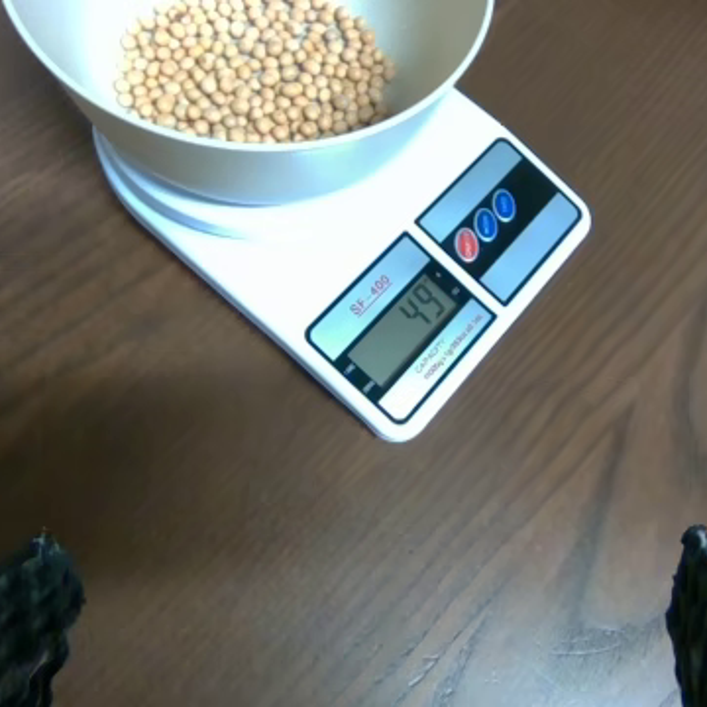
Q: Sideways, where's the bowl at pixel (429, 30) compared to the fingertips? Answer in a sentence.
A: With respect to the gripper tips, the lateral displacement of the bowl at pixel (429, 30) is 2.0 centimetres right.
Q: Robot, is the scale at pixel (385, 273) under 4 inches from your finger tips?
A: No
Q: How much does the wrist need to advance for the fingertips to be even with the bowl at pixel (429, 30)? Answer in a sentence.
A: Looking down the gripper's axis, the fingertips are behind the bowl at pixel (429, 30) by 21.8 centimetres.
